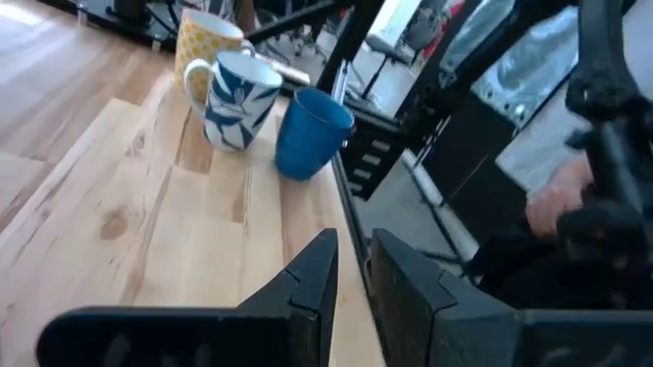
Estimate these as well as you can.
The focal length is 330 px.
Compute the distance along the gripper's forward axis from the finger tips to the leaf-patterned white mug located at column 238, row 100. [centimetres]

30.2

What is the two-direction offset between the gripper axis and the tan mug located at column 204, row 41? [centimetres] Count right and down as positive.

(-18.1, -8.9)

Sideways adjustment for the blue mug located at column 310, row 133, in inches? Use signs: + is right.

-1.3

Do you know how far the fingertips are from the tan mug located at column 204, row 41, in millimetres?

439

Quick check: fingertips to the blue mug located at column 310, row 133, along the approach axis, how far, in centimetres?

31.0

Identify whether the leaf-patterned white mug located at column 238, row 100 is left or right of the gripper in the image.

left

